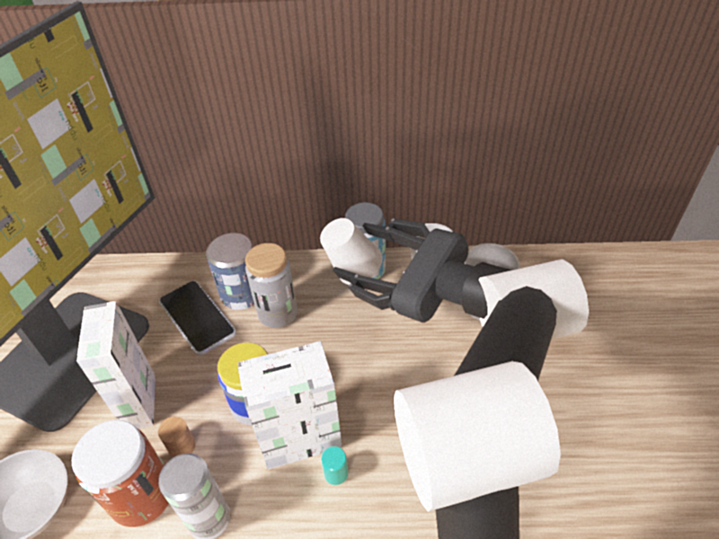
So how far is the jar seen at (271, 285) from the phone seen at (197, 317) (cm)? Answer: approx 17 cm
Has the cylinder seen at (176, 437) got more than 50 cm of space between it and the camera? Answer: Yes.
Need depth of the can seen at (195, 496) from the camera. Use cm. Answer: 64 cm or so.
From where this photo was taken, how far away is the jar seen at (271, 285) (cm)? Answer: About 86 cm from the camera.
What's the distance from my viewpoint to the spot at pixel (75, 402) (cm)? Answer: Estimated at 85 cm.
